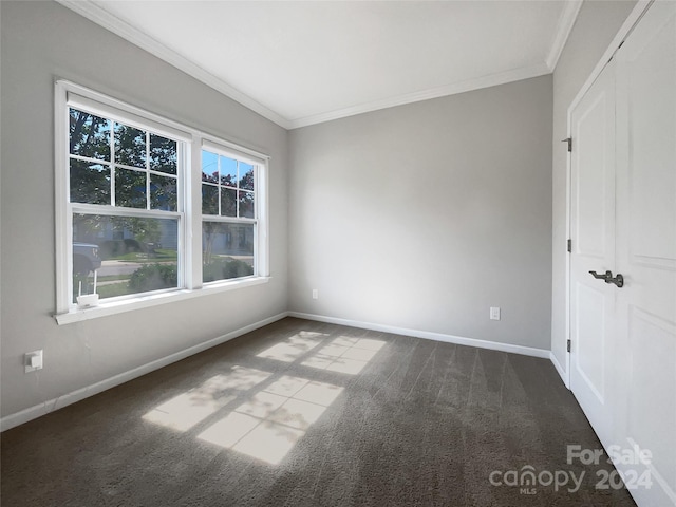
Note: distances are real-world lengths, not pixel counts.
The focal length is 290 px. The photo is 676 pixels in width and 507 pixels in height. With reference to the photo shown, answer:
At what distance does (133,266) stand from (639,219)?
11.1 ft

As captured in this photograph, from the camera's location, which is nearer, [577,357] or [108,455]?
[108,455]

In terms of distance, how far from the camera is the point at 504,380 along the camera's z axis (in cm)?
240

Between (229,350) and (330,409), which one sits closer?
(330,409)

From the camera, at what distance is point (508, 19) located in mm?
2189

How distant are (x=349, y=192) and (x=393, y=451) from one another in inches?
115

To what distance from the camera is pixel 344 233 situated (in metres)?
3.87

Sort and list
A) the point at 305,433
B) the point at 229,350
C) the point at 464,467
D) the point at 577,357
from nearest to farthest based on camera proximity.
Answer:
the point at 464,467 → the point at 305,433 → the point at 577,357 → the point at 229,350

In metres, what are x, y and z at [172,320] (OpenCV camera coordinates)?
(-1.56, 0.63, 2.71)

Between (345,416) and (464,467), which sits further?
(345,416)

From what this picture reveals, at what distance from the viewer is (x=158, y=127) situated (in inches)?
101

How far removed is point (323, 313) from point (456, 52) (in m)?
3.30

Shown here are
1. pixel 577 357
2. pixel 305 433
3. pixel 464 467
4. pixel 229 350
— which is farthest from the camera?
pixel 229 350

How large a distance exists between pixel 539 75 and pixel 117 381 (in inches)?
183

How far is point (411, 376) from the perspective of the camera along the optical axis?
2498 mm

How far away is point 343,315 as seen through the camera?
3.92 metres

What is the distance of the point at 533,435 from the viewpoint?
5.64 feet

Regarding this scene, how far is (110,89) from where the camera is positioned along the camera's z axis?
2.23 meters

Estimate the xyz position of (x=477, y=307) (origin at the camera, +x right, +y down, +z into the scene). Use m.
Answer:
(1.52, 0.59, 3.12)

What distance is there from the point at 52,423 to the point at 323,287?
9.22 feet

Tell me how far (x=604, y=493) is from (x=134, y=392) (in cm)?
292

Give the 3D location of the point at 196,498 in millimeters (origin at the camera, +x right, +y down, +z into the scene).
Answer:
(-643, 1115, 1311)

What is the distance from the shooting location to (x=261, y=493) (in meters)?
1.34
